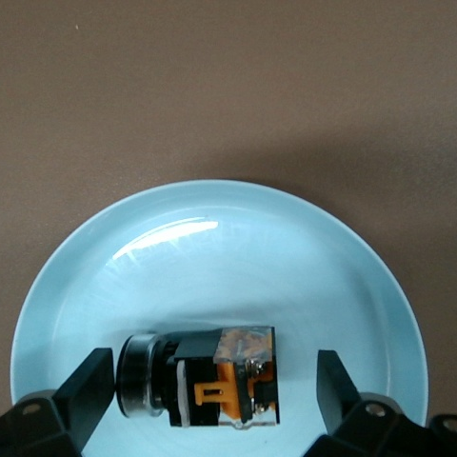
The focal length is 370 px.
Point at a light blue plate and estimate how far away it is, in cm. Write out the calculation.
Position in the image: (195, 254)
Edge pixels: (19, 318), (413, 318)
Size in the image = 413 - 19 = 394 px
Real size ~ 17.1 cm
Depth = focal length * real size / size in the image = 370 * 17.1 / 394 = 16.1 cm
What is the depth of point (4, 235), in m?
0.179
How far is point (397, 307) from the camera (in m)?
0.155
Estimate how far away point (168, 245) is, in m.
0.167
